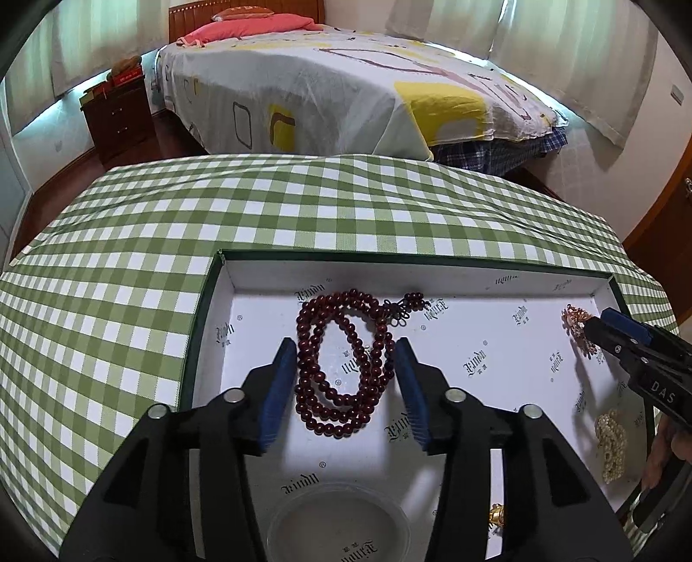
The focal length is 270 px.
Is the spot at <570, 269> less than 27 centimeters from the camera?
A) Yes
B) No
A
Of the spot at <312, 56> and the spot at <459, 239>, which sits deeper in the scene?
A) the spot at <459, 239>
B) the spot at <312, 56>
B
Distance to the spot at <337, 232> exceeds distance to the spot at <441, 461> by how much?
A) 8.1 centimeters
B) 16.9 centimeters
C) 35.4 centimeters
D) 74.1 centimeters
A
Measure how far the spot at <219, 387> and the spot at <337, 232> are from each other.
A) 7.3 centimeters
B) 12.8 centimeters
B
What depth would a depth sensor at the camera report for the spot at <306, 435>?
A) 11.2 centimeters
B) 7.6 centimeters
A
